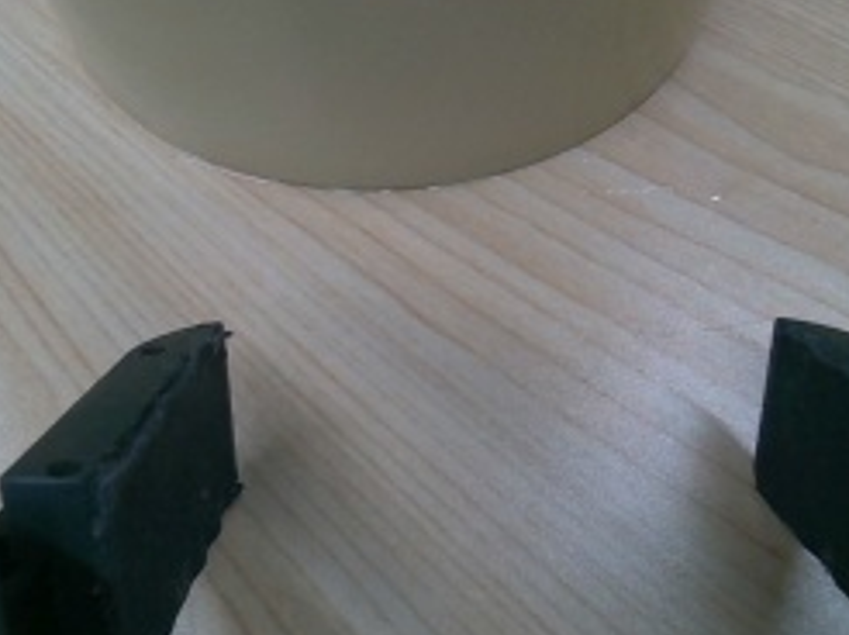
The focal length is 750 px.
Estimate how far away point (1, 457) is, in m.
0.104
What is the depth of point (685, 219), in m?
0.124
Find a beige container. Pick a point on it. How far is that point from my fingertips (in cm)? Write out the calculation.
Where the fingertips would meet: pixel (489, 353), depth ~ 11.2 cm
Beige container: pixel (353, 43), depth ~ 10.0 cm
Forward = object depth - fingertip depth = 10.0 - 11.2 = -1.2 cm
Right of the fingertips ~ -1.9 cm
Down from the fingertips ~ -4.2 cm
Total distance = sqrt(forward**2 + right**2 + down**2) = sqrt((-1.2)**2 + (-1.9)**2 + (-4.2)**2) = 4.8 cm
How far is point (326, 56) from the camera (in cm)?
10.2
